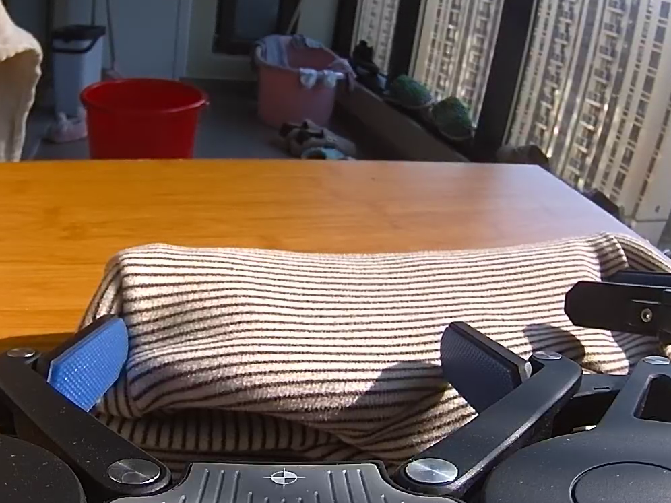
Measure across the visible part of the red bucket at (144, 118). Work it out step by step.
Physical size ≈ 29.4 cm
Edges: (85, 118), (199, 118)
Apparent size = 199 - 85 = 114 px
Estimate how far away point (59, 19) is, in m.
2.189
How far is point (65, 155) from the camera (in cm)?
163.7
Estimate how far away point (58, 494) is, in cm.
5.3
